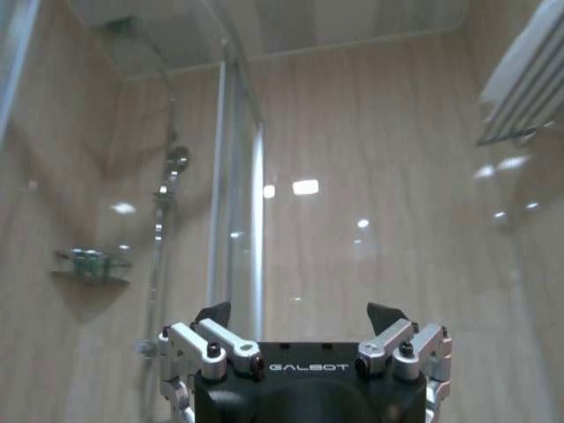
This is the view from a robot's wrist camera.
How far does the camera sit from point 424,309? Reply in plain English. Close to 1.21 m.
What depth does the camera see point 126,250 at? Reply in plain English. Its depth is about 1.45 m.
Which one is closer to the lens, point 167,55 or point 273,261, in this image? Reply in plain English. The nearer one is point 273,261.
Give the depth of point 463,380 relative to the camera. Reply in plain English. 1.13 m from the camera.
